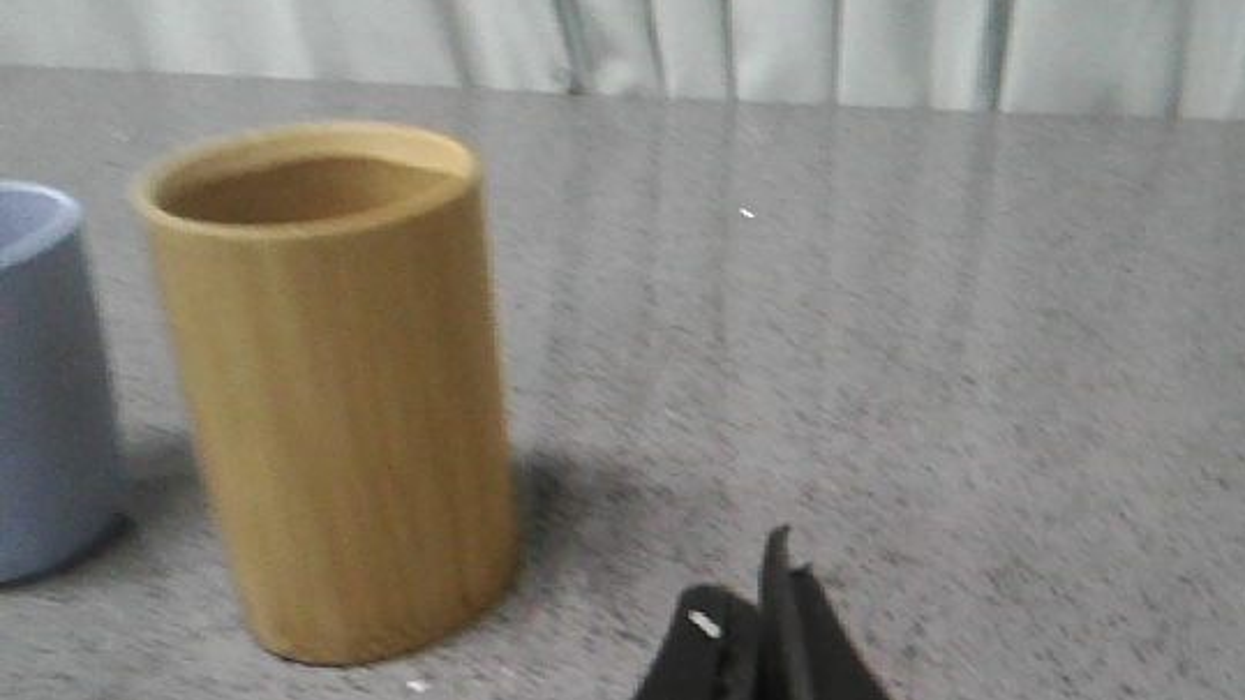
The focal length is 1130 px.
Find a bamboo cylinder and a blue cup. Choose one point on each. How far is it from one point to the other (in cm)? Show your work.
Bamboo cylinder: at (319, 255), depth ≈ 25.7 cm
Blue cup: at (58, 428), depth ≈ 33.1 cm
Gap across the image ≈ 11.0 cm
Depth gap = 33.1 − 25.7 = 7.4 cm
Total distance = √(gap across the image² + depth gap²) = √(11.0² + 7.4²) = 13.3 cm
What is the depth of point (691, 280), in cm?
52.7
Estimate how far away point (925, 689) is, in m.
0.304
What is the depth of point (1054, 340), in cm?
47.3
